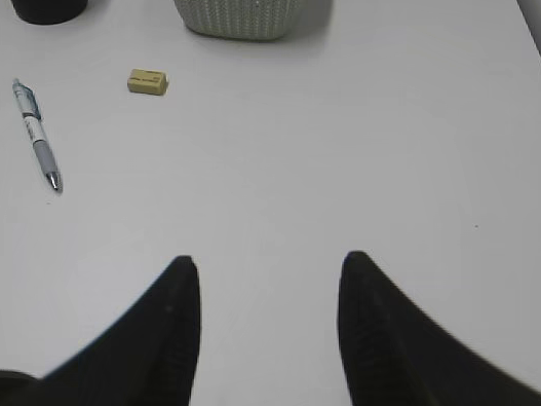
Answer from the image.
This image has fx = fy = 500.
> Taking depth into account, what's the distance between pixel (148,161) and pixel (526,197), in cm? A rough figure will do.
about 31 centimetres
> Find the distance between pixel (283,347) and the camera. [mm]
about 336 millimetres
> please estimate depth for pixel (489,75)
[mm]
about 503 millimetres
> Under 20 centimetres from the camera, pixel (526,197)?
no
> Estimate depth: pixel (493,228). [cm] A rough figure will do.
about 39 centimetres
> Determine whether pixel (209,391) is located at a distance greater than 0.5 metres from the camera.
no
